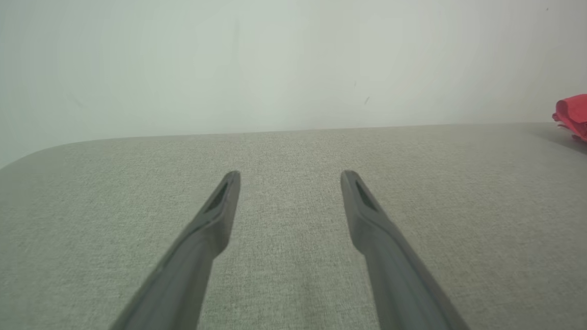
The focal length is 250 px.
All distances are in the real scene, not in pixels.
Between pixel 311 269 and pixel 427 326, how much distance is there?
13.0cm

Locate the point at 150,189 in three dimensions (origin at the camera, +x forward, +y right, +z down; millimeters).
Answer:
(247, -146, 25)

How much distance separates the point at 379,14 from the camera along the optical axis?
489 millimetres

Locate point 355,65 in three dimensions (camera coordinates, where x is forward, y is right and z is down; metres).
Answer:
(0.530, 0.134, -0.211)

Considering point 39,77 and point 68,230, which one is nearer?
point 68,230

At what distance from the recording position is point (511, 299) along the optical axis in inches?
6.25

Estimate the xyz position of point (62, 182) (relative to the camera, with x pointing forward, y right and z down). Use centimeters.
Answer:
(26.1, -25.8, 1.9)

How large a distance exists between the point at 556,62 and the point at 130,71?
3.210ft

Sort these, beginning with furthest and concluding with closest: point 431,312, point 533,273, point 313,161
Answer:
1. point 313,161
2. point 533,273
3. point 431,312

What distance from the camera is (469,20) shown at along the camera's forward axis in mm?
517

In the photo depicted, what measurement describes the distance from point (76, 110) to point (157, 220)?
0.45 meters

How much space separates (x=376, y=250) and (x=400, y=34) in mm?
567

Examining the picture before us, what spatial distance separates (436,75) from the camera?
56.5 cm

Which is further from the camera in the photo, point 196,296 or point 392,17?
point 392,17

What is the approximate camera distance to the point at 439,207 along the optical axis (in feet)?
0.76

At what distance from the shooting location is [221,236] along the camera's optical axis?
8.3cm

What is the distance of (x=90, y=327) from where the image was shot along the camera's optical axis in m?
0.14

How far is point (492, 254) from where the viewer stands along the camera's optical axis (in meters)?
0.19

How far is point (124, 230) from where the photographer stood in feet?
0.65

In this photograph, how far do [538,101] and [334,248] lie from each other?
2.613 ft

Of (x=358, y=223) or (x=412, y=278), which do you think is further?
(x=358, y=223)

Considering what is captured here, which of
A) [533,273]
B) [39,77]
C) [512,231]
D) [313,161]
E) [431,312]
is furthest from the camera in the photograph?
[39,77]

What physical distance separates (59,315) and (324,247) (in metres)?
0.18
